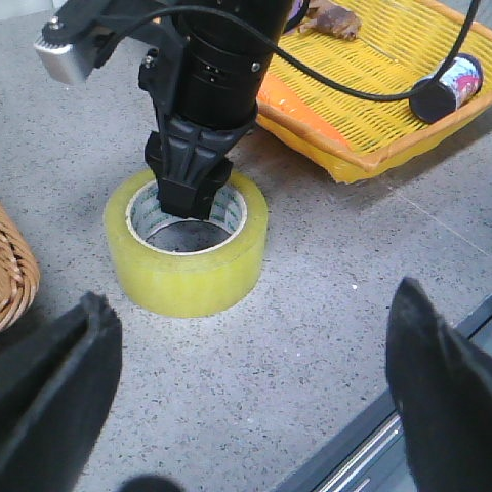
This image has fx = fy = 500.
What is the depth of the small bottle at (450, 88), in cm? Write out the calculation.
Actual span ≈ 8.2 cm
Opposite edges: (418, 117), (479, 63)
Span in pixels = √((479 − 418)² + (117 − 63)²) = 81 px
Distance from the camera = focal length × actual span ÷ span in pixels = 500 × 8.2 ÷ 81 = 50.6 cm
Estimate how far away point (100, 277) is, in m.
0.361
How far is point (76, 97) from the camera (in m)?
0.523
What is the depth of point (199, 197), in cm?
33.6
